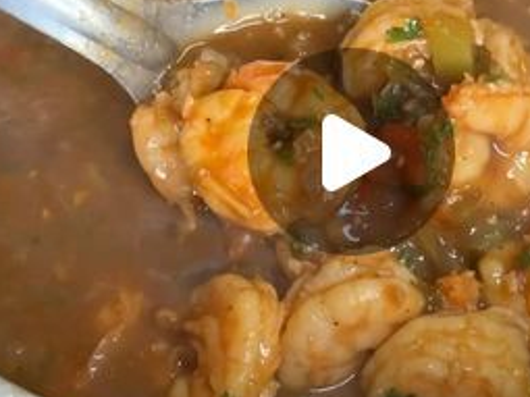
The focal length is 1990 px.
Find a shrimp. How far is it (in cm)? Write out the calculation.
Position in the image: (425, 19)
Edge pixels: (352, 28), (524, 46)
Apparent span = sqrt((524 - 352)**2 + (46 - 28)**2) = 173 px
Physical span ~ 4.8 cm
Depth = focal length * physical span / apparent span = 1990 * 4.8 / 173 = 55.2 cm
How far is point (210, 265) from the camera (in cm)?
53.5
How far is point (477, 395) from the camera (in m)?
0.49
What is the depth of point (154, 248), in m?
0.54
